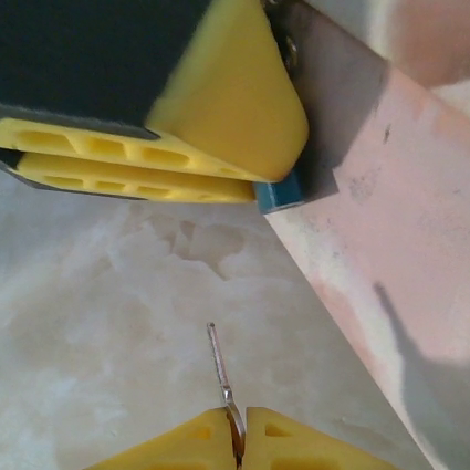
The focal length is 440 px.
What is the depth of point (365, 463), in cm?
6.8
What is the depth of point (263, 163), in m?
0.094
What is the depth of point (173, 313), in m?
0.204
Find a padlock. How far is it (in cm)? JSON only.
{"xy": [279, 196], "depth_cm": 10.4}
